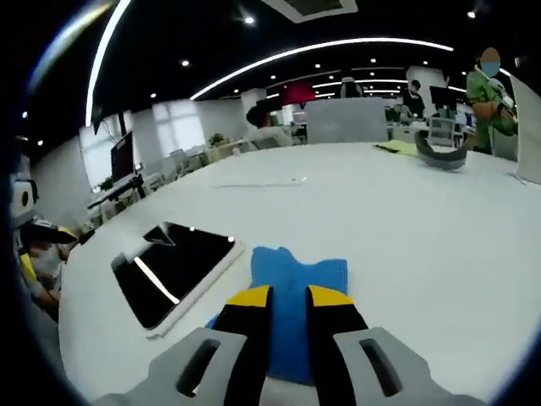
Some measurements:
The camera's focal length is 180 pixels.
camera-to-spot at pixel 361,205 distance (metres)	0.248
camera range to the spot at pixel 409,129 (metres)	1.723
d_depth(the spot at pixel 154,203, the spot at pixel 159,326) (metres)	0.406
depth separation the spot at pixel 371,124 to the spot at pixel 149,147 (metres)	2.552
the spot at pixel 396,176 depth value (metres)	0.330
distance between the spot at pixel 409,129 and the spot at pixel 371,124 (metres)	1.676
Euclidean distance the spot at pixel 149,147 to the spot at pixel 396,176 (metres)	4.806
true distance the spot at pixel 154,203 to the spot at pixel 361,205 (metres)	0.625
